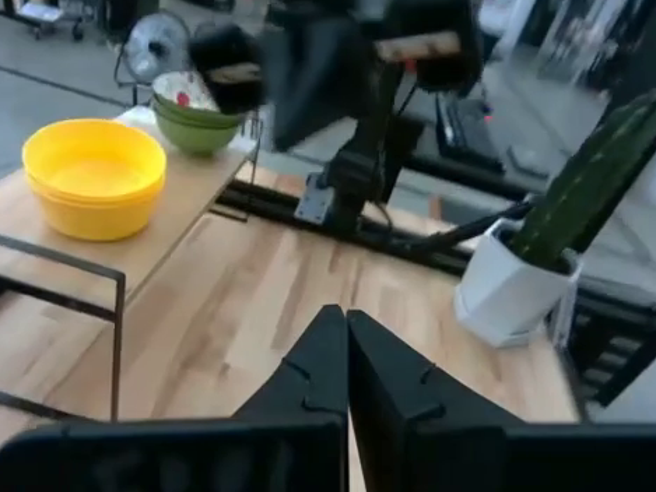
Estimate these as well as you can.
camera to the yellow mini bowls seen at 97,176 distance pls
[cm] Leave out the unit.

43.6

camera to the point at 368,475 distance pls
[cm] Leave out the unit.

8.3

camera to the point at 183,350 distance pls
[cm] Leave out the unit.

52.2

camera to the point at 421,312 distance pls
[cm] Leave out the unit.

68.8

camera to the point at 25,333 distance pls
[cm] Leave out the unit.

48.3

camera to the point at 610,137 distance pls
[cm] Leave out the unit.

52.1

